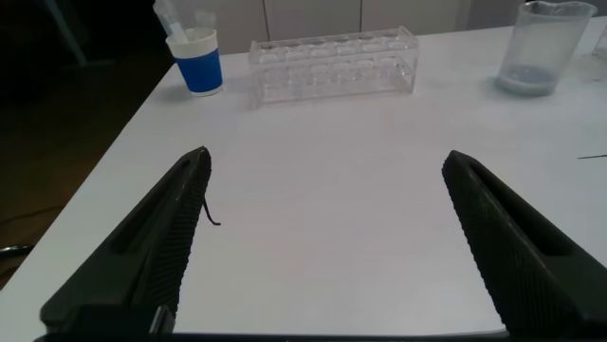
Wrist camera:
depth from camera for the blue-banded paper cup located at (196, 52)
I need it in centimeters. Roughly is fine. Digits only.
46
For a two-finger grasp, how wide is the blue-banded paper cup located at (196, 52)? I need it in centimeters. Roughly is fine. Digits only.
6
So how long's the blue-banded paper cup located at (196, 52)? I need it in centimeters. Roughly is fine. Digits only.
10
